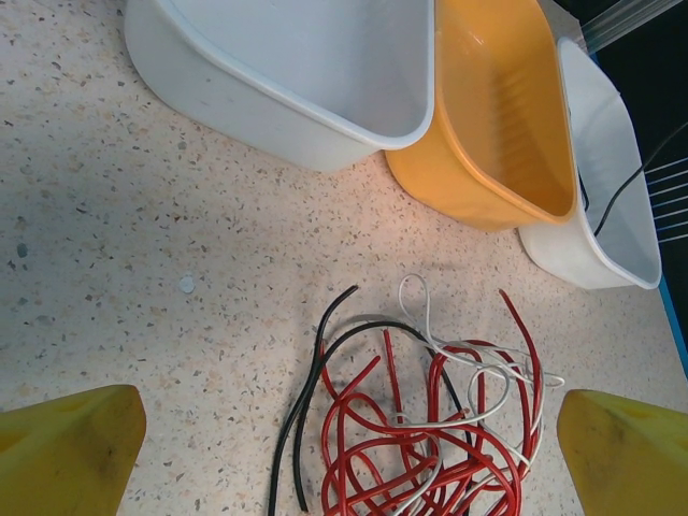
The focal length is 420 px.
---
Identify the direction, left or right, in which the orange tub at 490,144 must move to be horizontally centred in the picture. Left
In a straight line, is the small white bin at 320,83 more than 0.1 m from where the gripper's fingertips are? Yes
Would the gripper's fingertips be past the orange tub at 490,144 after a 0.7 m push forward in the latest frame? Yes
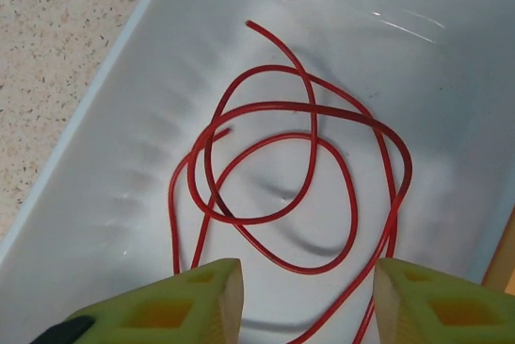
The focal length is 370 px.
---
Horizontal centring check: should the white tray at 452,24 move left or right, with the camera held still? Left
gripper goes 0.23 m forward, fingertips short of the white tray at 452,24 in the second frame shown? No
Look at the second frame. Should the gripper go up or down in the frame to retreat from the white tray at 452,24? Down
